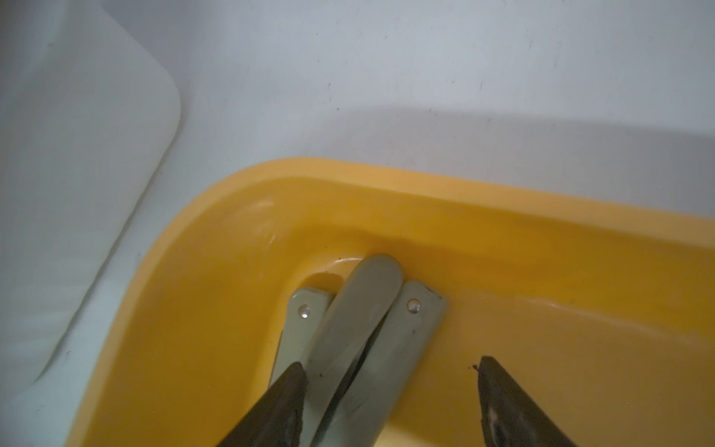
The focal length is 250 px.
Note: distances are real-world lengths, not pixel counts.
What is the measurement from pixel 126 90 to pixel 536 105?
8.77 inches

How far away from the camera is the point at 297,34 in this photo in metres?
0.172

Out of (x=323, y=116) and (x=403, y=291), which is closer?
(x=403, y=291)

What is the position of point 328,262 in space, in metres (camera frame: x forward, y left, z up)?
(0.121, 0.017, -0.015)

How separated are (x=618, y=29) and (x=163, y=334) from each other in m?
0.236

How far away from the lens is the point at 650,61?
0.396 feet

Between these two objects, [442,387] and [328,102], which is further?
[328,102]

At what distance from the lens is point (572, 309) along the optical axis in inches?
4.09

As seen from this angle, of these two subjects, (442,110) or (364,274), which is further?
(442,110)

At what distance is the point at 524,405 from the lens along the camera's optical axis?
7.0cm

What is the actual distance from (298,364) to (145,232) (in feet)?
0.452

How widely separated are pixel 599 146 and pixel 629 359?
0.283 ft

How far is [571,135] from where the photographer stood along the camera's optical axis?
0.121 meters

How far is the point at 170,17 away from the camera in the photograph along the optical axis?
203 mm

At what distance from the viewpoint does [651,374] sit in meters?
0.094

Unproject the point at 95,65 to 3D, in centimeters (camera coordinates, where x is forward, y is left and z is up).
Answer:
(12.4, 13.4, 7.6)

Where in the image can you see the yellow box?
[425, 181]

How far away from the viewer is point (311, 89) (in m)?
0.158
